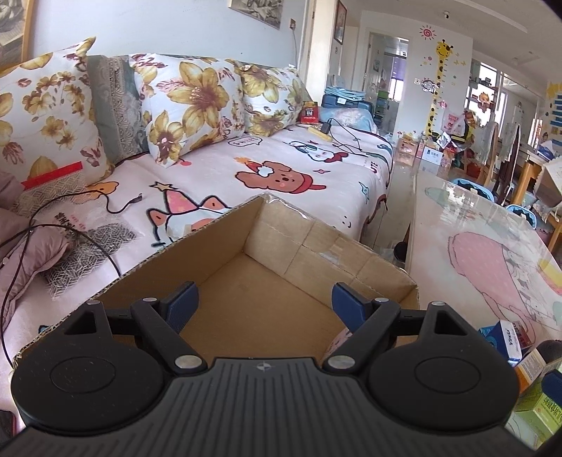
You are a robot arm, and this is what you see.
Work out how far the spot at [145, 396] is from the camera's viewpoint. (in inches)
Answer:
Depth: 1.8 inches.
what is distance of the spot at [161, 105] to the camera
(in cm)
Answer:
Depth: 76.3 centimeters.
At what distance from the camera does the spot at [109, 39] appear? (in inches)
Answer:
Roughly 27.3 inches.
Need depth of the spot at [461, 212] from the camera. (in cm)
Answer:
Close to 53.3 centimeters.
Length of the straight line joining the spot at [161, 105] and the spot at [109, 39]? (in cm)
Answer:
About 43.5 centimeters.
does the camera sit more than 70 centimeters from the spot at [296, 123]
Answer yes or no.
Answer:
yes
